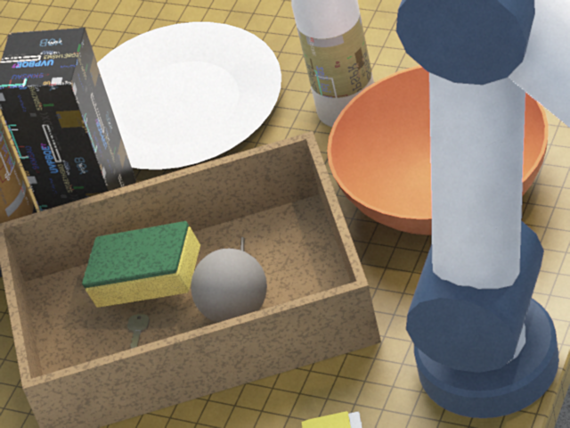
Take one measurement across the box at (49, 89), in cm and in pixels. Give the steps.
Real size ~ 16.1 cm
Opposite edges: (30, 31), (85, 197)
Size in pixels = sqrt((85 - 30)**2 + (197 - 31)**2) = 175 px
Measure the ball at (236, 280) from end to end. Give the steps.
Real size ~ 6.6 cm
Opposite edges: (191, 294), (264, 272)
Size in pixels = sqrt((264 - 191)**2 + (294 - 272)**2) = 76 px
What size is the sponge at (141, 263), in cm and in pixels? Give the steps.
Real size ~ 10.1 cm
Opposite edges: (85, 273), (197, 255)
Size in pixels = sqrt((197 - 85)**2 + (273 - 255)**2) = 113 px
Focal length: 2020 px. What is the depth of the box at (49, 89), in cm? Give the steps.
Distance from the camera = focal length * real size / size in pixels = 2020 * 16.1 / 175 = 185.8 cm
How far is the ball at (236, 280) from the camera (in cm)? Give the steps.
Distance from the camera = focal length * real size / size in pixels = 2020 * 6.6 / 76 = 175.4 cm
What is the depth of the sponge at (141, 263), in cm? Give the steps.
Distance from the camera = focal length * real size / size in pixels = 2020 * 10.1 / 113 = 180.5 cm
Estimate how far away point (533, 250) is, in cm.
162.9
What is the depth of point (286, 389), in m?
1.723
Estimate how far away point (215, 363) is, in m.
1.709
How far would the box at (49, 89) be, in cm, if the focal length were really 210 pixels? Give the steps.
Distance from the camera = focal length * real size / size in pixels = 210 * 16.1 / 175 = 19.3 cm
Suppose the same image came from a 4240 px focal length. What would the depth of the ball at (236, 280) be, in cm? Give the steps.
Distance from the camera = focal length * real size / size in pixels = 4240 * 6.6 / 76 = 368.2 cm
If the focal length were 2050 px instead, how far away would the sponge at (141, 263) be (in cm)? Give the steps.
Distance from the camera = focal length * real size / size in pixels = 2050 * 10.1 / 113 = 183.2 cm
